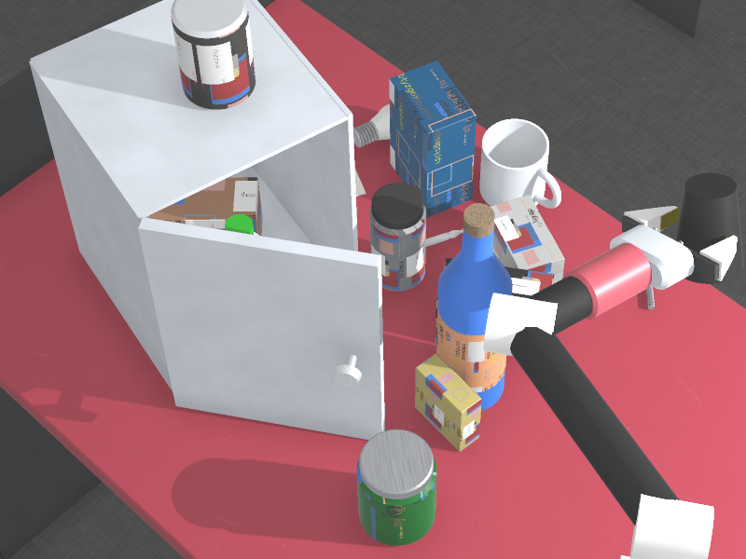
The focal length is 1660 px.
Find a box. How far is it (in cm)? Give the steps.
Pixel: (448, 402)
Edge pixels: (415, 370), (479, 433)
Apparent span = √((479 - 415)² + (433 - 370)²) = 90 px
Actual span ≈ 10.0 cm
Depth = focal length × actual span / apparent span = 1660 × 10.0 / 90 = 184.4 cm
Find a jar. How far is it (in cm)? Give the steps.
Pixel: (399, 235)
Edge pixels: (370, 237), (425, 237)
Apparent span = 425 - 370 = 55 px
Actual span ≈ 6.1 cm
Depth = focal length × actual span / apparent span = 1660 × 6.1 / 55 = 184.1 cm
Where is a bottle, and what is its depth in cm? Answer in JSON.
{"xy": [471, 306], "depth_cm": 166.6}
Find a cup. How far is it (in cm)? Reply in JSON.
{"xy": [711, 220], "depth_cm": 159.1}
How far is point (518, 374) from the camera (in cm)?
184.9
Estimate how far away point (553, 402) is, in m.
1.439
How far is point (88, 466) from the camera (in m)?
1.813
